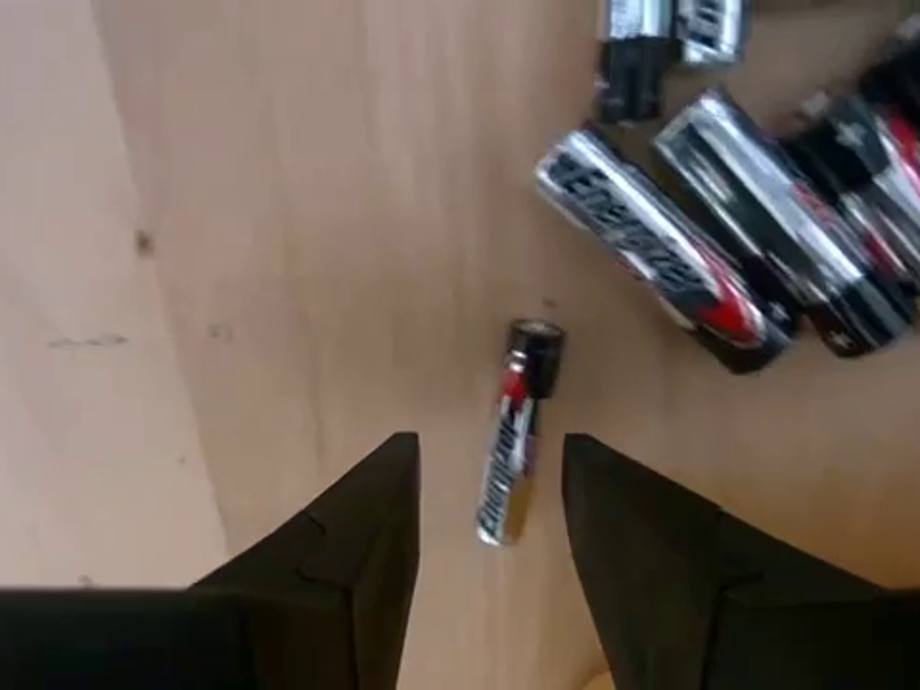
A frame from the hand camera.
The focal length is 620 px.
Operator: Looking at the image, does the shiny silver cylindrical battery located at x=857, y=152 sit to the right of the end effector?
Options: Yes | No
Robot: Yes
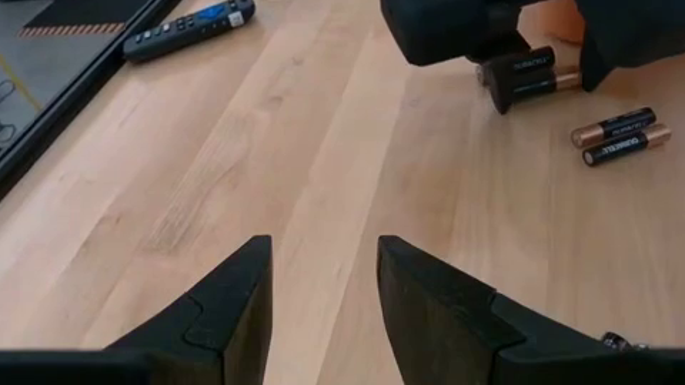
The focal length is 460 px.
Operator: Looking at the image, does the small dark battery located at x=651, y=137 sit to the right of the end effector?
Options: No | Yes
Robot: Yes
